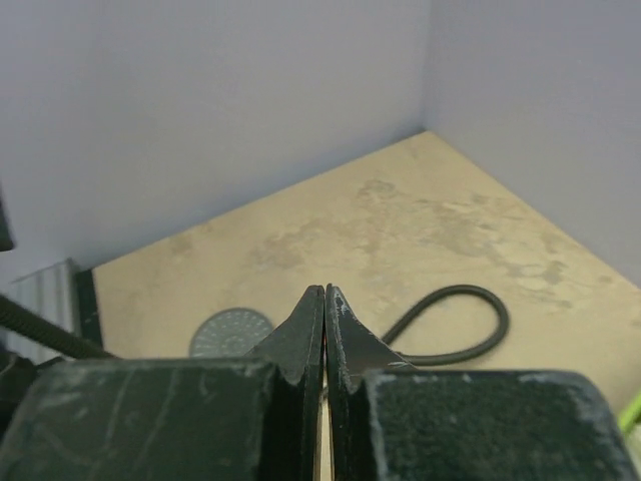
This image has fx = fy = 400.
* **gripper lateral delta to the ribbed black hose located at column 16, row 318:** 17 centimetres left
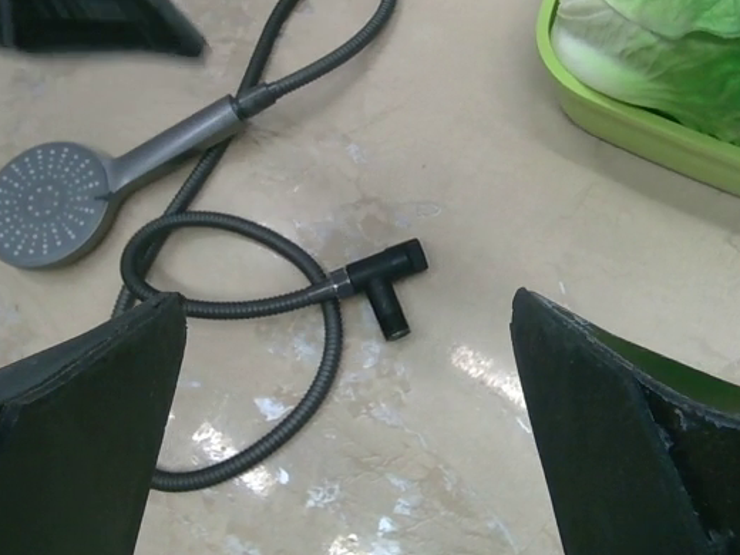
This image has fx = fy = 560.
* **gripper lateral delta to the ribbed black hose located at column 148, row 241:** 16 centimetres left
